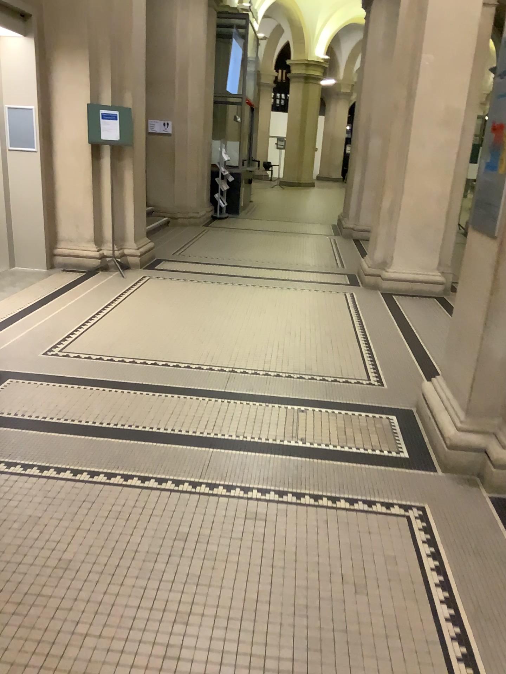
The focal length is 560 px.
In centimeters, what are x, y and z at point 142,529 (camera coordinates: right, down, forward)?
(-44, 81, 227)

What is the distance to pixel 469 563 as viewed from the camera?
2195 mm

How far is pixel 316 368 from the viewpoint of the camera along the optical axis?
4039 mm

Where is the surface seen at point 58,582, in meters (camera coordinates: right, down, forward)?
(-0.68, 0.89, 1.97)

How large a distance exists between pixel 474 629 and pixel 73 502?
1620 mm

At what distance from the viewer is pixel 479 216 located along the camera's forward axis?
9.45 ft

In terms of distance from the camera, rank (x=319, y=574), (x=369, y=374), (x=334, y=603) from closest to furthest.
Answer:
(x=334, y=603)
(x=319, y=574)
(x=369, y=374)

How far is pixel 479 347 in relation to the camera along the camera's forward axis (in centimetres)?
275

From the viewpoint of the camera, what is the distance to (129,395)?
11.3 ft

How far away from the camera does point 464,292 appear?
9.90ft

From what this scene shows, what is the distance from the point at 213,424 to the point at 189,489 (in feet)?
2.21

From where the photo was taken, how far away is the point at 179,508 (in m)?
2.41

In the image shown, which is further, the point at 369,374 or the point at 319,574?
the point at 369,374

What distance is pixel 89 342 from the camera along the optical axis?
4.27 m

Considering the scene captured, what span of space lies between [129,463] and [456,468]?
1.64 meters

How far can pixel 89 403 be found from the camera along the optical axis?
3320mm

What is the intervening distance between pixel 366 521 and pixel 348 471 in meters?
0.40

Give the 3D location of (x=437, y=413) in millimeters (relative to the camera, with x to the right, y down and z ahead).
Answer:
(1013, 458, 3061)

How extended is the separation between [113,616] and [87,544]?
38cm

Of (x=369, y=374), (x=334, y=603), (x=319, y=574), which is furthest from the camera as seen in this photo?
(x=369, y=374)

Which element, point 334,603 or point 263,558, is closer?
point 334,603

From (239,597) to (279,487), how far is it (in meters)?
0.70
